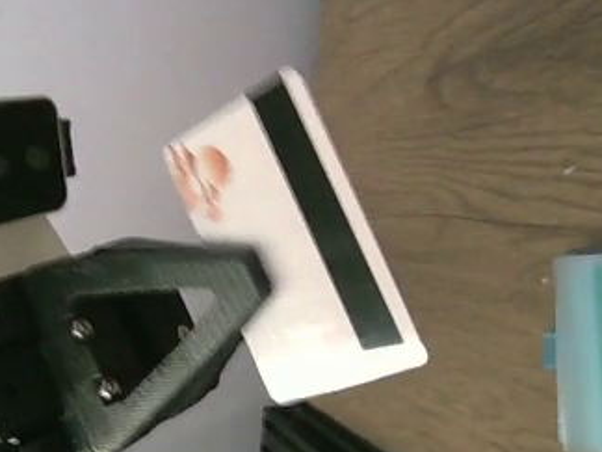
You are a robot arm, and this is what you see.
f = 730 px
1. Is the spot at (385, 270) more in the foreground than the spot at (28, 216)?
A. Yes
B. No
A
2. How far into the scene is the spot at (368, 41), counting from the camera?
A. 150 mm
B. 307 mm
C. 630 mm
C
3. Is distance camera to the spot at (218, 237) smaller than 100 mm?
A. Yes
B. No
B
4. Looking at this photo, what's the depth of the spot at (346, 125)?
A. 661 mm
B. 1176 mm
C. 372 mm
A
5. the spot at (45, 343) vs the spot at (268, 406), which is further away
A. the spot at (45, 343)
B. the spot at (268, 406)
B
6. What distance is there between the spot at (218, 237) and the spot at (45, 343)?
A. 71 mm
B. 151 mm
A
